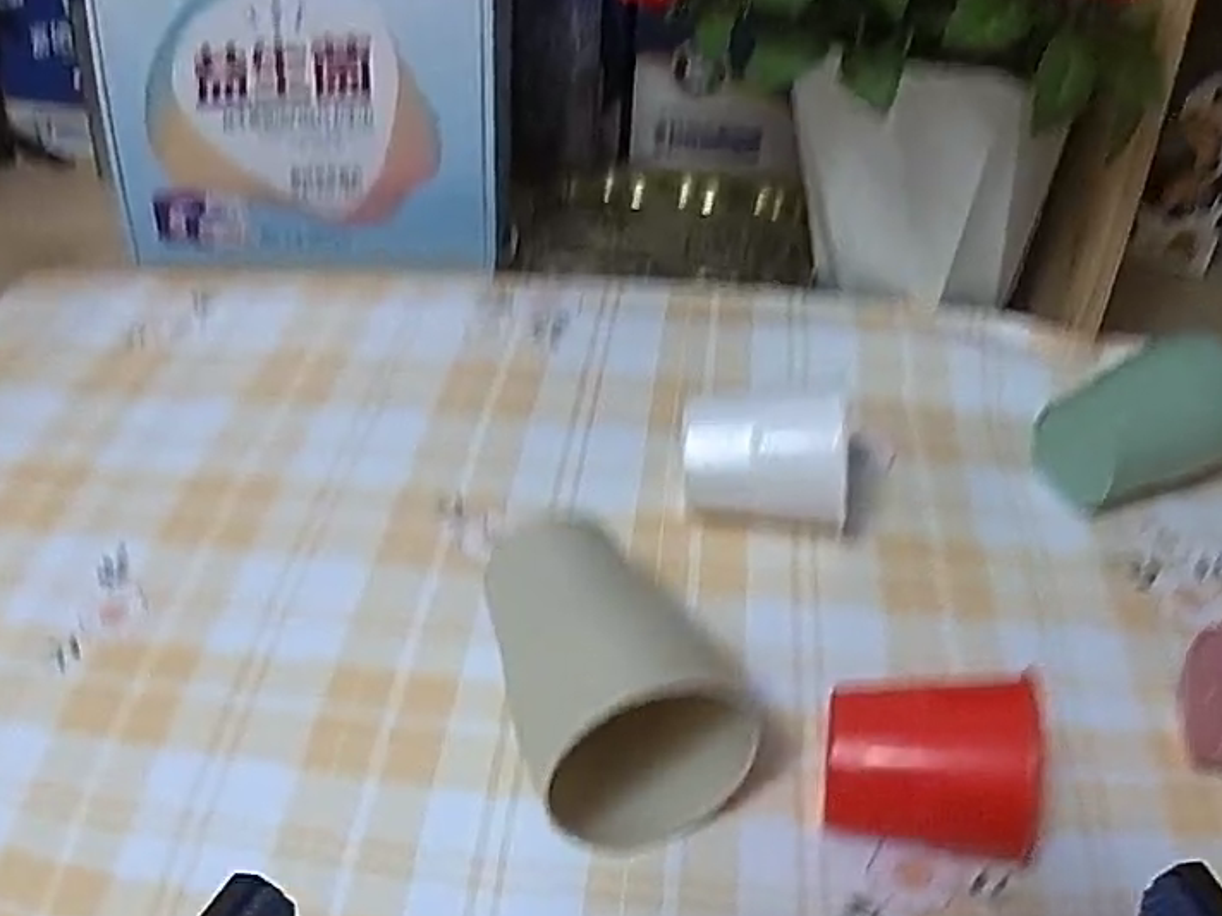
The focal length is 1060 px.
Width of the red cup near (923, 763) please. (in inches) 2.6 inches wide.
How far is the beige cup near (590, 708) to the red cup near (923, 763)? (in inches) The distance is about 4.0 inches.
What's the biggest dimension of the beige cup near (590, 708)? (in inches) Around 4.7 inches long.
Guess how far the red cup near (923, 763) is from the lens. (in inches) About 12.4 inches.
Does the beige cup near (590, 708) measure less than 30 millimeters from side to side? no
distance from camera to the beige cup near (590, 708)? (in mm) The depth is 299 millimeters.
